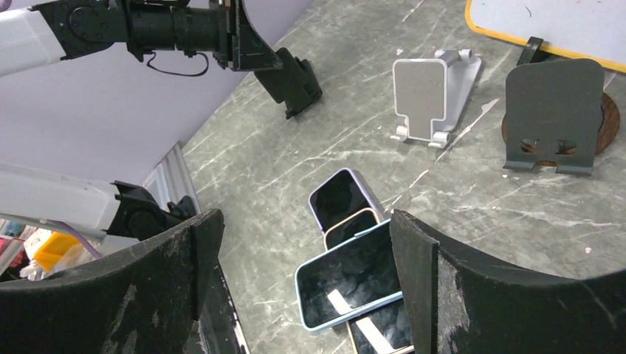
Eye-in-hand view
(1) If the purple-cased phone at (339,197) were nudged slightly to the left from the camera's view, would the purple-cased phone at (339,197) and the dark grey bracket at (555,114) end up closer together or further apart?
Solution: further apart
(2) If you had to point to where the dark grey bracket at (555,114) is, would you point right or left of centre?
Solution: right
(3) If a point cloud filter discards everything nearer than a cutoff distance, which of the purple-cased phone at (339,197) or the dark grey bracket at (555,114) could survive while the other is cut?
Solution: the purple-cased phone
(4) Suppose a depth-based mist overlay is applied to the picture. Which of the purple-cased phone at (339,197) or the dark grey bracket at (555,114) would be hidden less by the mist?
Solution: the dark grey bracket
